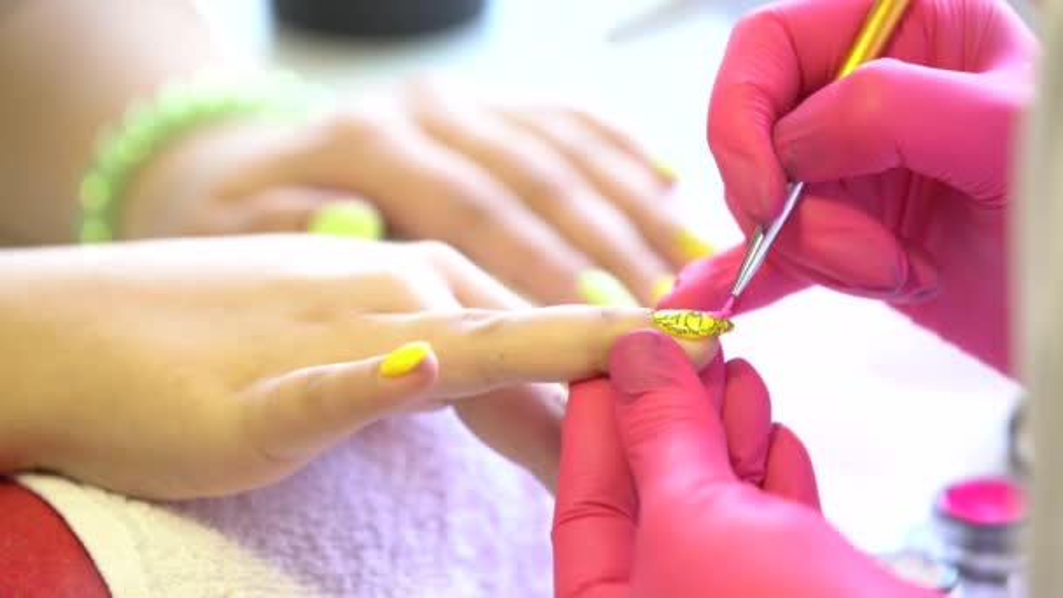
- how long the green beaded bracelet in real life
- 63 millimetres
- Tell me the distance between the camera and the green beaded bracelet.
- 507 millimetres
